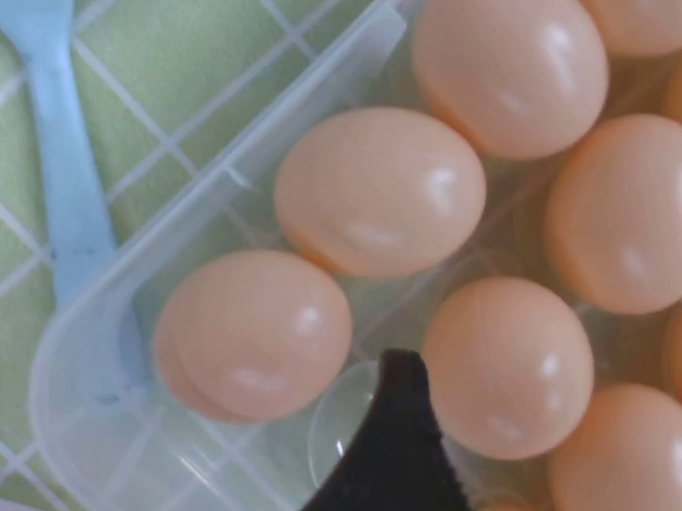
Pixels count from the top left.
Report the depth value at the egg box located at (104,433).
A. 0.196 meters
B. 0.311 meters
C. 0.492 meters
A
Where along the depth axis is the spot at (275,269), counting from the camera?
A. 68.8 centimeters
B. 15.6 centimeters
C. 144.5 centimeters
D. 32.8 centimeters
B
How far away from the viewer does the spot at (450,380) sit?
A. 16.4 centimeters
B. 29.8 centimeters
A
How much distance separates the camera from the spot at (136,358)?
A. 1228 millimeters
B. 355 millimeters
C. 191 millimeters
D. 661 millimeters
C
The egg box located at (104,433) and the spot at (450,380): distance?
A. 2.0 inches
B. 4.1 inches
B
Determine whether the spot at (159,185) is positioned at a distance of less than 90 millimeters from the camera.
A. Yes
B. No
B
